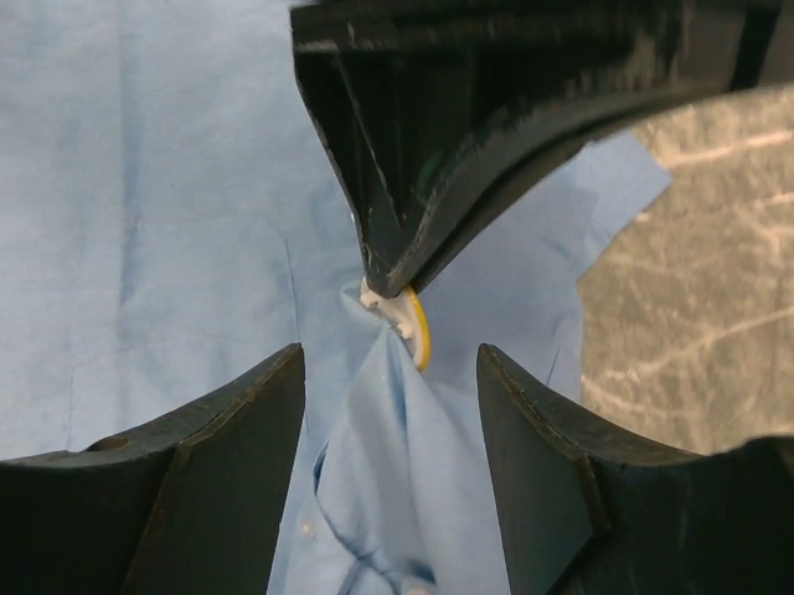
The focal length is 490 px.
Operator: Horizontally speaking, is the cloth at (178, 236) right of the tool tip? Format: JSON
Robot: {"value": false}
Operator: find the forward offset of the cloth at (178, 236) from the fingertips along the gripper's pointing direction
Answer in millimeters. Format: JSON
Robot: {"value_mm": 123}
